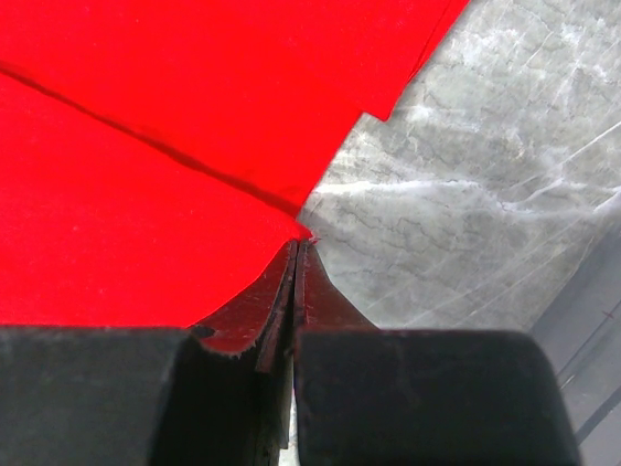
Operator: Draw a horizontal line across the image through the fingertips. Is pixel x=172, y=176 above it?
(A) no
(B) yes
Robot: (B)
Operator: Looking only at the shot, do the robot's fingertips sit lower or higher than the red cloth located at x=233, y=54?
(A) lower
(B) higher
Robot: (A)
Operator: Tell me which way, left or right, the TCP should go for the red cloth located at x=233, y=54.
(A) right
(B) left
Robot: (B)
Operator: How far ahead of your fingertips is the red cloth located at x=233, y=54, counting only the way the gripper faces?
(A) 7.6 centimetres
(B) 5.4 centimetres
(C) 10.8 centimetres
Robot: (B)
